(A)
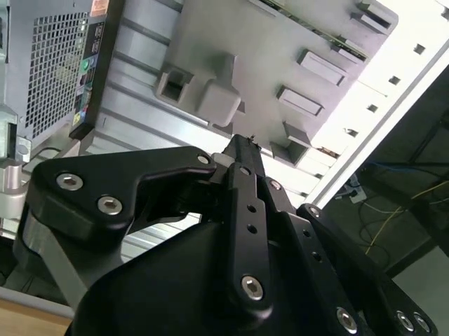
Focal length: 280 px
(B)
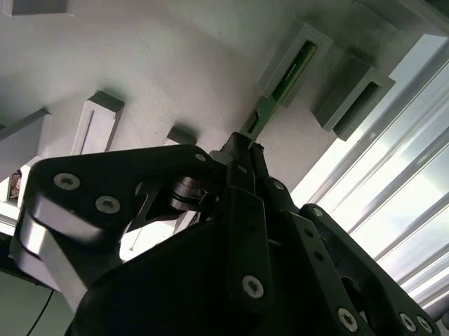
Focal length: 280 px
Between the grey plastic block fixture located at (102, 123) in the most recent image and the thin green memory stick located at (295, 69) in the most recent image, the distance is 4.3 inches.
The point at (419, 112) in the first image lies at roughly 45.9 inches from the camera.
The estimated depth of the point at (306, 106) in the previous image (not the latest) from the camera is 13.6 inches.
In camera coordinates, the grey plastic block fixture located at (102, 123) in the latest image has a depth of 6.2 inches.
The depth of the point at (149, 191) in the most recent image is 3.9 inches.
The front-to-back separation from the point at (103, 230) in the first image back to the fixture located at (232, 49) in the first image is 10.0 inches.
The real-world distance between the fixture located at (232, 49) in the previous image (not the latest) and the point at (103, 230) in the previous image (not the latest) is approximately 11.8 inches.
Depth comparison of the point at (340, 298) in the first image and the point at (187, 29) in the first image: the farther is the point at (187, 29) in the first image.
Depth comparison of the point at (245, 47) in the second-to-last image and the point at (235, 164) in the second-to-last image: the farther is the point at (245, 47) in the second-to-last image.
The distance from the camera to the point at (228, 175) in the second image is 4.4 inches.
